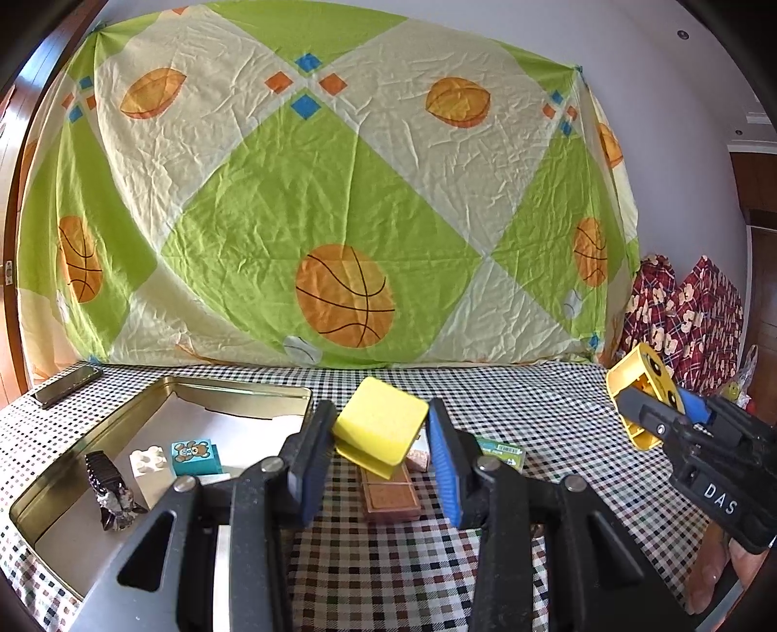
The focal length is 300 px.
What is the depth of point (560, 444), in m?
0.293
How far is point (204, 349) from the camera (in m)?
0.435
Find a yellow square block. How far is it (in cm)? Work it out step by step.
Position in the image: (381, 428)
Endpoints: (342, 410), (413, 444)
Size in the image = sqrt((413 - 342)^2 + (444 - 410)^2) = 79 px
Real size ≈ 2.9 cm
Distance = focal length * real size / size in the image = 300 * 2.9 / 79 = 11.0 cm
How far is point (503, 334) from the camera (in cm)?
52.2
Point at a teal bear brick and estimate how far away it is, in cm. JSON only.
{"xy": [194, 457], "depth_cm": 18.9}
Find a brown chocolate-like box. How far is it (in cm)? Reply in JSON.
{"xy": [391, 499], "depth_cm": 20.2}
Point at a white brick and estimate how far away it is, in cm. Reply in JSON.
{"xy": [151, 460], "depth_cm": 16.1}
